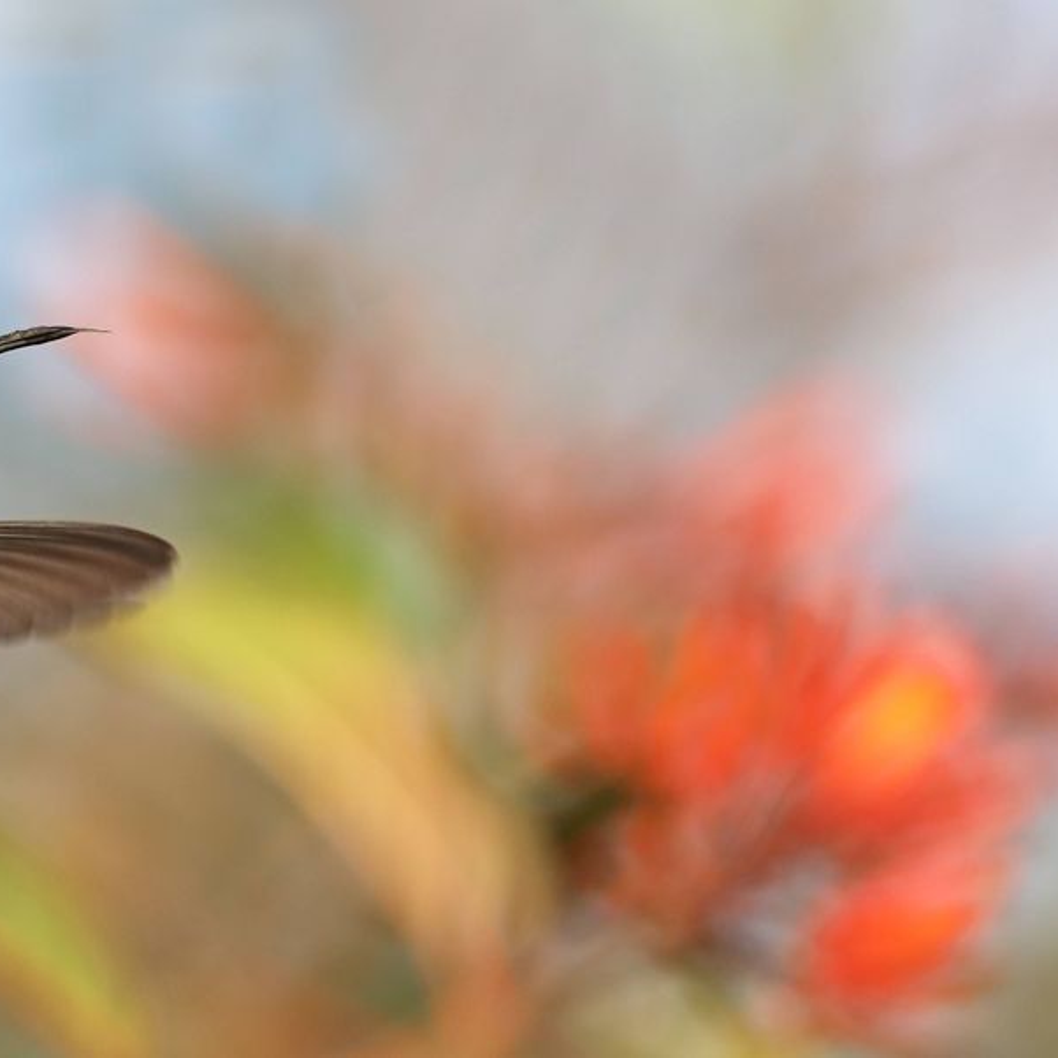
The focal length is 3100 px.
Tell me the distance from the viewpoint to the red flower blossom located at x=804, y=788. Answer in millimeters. approximately 373 mm
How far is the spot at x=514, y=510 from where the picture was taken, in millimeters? approximately 495 mm
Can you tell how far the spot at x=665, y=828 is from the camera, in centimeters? approximately 38.2 cm
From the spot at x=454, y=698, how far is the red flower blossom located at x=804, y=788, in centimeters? approximately 5.5 cm
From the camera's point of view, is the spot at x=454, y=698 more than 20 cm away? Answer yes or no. yes
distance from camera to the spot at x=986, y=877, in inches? approximately 15.0 in
